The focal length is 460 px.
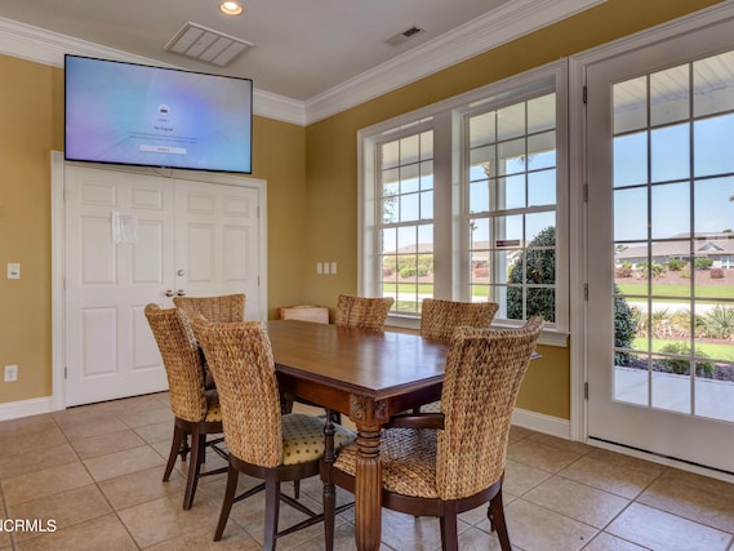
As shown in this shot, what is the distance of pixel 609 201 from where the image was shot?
289 centimetres

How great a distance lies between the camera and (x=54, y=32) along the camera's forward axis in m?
3.53

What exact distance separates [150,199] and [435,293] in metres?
2.67

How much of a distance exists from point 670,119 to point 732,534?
2.10 meters

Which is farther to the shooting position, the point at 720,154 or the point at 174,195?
the point at 174,195

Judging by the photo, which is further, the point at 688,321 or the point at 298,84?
the point at 298,84

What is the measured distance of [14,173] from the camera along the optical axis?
3.47 metres

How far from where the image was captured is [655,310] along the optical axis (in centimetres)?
274

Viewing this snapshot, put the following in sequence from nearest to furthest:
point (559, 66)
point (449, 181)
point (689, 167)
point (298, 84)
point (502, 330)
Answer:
point (502, 330) → point (689, 167) → point (559, 66) → point (449, 181) → point (298, 84)

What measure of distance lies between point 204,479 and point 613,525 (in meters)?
2.02

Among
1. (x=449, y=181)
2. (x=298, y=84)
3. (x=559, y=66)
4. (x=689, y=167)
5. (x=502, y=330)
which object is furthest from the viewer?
(x=298, y=84)

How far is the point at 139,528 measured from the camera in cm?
200

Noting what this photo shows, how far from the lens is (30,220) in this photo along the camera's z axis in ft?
11.6

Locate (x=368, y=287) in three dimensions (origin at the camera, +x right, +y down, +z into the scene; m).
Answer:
(0.01, 0.11, 4.54)

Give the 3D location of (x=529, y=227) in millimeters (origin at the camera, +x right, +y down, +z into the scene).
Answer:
(1169, -344, 3367)

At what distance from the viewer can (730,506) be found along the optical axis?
223 cm

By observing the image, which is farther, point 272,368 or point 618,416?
point 618,416

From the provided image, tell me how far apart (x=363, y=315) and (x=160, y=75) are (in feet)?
8.09

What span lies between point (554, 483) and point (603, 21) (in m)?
2.74

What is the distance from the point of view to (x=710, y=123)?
2.53 meters

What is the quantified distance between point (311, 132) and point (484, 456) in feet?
14.3

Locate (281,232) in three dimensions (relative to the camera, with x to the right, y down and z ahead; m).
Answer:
(-0.94, -0.47, 5.05)

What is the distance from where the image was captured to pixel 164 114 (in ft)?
11.8
